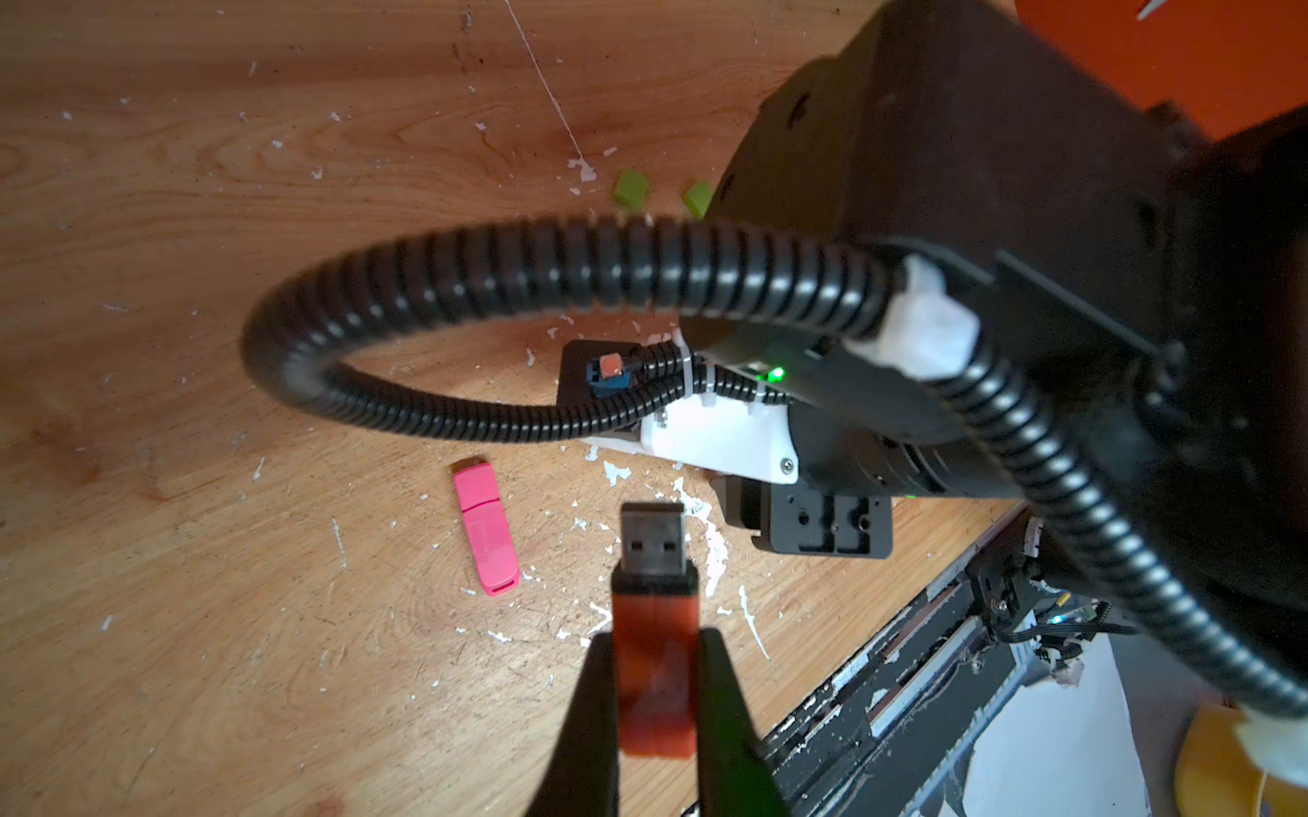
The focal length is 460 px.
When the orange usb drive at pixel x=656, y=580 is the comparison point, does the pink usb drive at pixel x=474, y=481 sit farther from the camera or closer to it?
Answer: Farther
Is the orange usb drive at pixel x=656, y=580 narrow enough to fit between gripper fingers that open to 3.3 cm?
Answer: Yes
